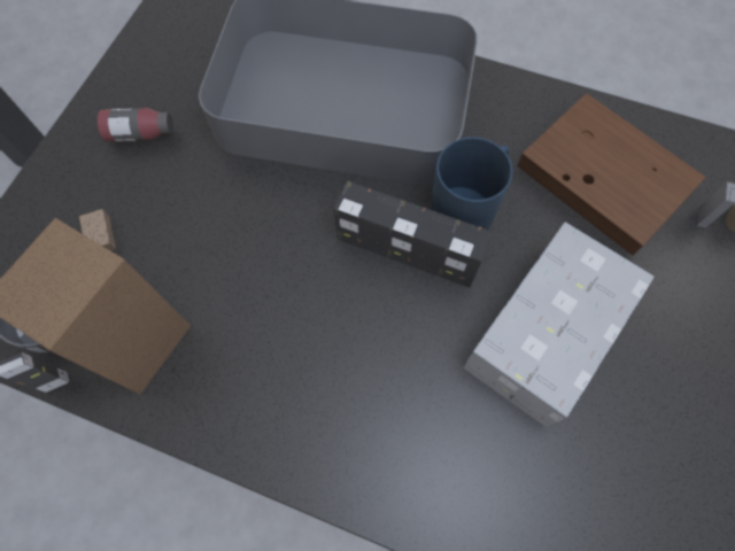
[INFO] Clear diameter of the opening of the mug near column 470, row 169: 0.09 meters
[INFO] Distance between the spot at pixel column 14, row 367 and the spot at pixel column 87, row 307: 0.17 meters
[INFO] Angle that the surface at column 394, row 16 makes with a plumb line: 0°
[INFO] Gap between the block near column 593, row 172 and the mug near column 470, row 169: 0.04 meters
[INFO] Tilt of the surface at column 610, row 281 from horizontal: 0°
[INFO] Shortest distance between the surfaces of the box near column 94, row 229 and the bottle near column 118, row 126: 0.11 meters
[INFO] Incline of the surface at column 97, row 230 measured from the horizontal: 0°
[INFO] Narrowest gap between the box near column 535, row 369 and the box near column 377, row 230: 0.05 meters
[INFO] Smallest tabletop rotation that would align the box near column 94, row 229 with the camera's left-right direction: 70°
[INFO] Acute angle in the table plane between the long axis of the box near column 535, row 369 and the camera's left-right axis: 53°
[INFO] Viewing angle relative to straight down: 22°
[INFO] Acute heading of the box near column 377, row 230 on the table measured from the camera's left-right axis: 22°
